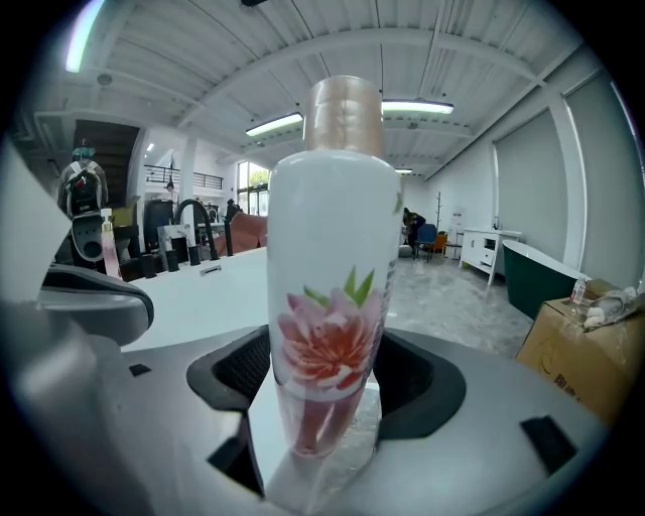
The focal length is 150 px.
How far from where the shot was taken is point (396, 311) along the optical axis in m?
1.26

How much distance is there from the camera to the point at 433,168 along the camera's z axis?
3831 millimetres

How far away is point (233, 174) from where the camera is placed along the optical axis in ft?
16.25

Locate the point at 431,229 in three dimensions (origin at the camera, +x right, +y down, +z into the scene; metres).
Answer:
(2.402, -0.599, 2.928)

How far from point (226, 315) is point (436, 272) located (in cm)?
285.2

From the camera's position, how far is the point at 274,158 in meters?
4.32

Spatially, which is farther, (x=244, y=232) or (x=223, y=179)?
(x=223, y=179)

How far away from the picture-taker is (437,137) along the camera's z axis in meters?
2.47

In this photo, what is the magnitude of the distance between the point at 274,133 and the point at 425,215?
5108mm

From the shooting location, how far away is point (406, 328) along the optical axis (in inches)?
40.81

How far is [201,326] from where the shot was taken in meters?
0.56

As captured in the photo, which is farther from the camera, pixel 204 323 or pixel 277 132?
pixel 277 132

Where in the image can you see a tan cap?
(343, 112)

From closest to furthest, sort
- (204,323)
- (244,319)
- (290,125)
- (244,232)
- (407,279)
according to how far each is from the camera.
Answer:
1. (204,323)
2. (244,319)
3. (244,232)
4. (407,279)
5. (290,125)

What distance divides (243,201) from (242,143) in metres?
2.18

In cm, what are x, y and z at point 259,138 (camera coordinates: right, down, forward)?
(-158.3, -292.9, 306.6)

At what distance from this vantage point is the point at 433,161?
3.50m

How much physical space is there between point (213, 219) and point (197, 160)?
3.42m
